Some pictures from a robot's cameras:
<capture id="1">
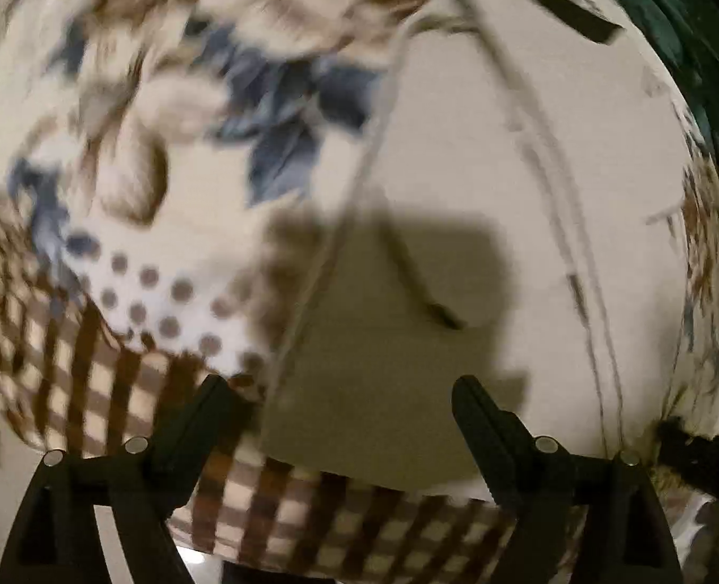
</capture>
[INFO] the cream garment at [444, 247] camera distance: 15 centimetres
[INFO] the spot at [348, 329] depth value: 15 centimetres
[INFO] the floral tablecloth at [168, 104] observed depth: 13 centimetres
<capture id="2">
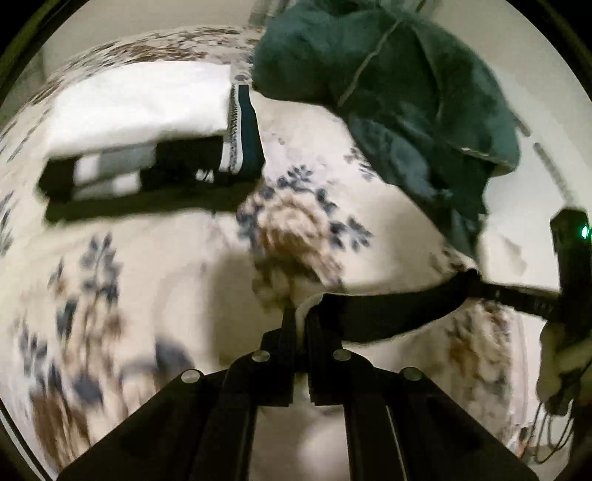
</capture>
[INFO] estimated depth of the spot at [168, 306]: 24 centimetres
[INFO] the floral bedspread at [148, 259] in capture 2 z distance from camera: 25 centimetres
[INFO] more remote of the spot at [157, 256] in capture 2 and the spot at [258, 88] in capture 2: The spot at [258, 88] in capture 2
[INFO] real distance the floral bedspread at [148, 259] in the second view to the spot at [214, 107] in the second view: 21 centimetres
